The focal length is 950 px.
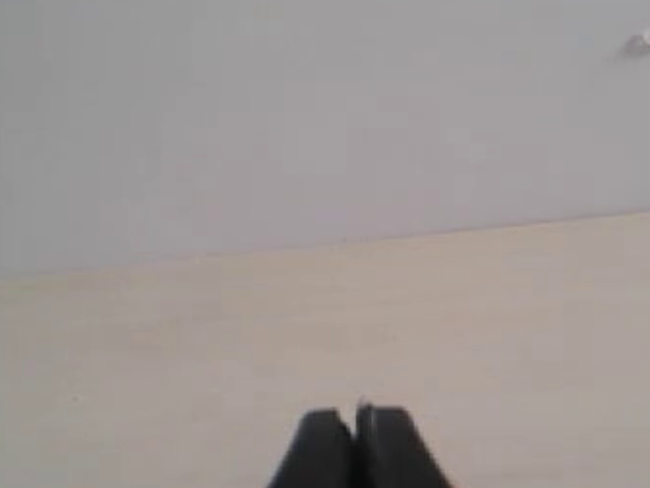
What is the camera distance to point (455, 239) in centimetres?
67.0

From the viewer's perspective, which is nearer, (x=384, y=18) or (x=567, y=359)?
(x=567, y=359)

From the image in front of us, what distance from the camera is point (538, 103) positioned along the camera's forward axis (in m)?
0.616

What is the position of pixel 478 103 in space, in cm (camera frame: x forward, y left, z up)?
(62.0, -10.1, 9.2)

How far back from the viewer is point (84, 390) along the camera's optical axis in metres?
0.563

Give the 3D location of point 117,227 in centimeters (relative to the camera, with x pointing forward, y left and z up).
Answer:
(69.0, 15.0, 1.2)

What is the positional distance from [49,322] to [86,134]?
0.130 meters

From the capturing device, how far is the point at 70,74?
0.632m

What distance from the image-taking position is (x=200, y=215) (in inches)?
26.78

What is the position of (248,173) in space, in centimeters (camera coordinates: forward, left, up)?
(65.9, 5.3, 4.9)

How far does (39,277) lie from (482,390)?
373 millimetres

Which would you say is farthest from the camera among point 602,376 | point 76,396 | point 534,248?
point 534,248

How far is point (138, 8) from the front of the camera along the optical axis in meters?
0.605

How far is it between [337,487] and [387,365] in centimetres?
44.2

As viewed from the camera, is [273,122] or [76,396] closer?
[76,396]

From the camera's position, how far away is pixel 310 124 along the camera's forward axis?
25.06 inches

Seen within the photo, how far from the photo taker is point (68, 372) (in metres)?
0.585

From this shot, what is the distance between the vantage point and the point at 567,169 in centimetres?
63.9

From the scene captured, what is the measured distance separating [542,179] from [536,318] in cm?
12.7

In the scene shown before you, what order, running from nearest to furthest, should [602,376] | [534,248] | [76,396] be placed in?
[602,376]
[76,396]
[534,248]

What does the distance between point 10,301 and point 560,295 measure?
0.388m

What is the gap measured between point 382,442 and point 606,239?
0.559 m

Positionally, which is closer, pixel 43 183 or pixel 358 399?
pixel 358 399
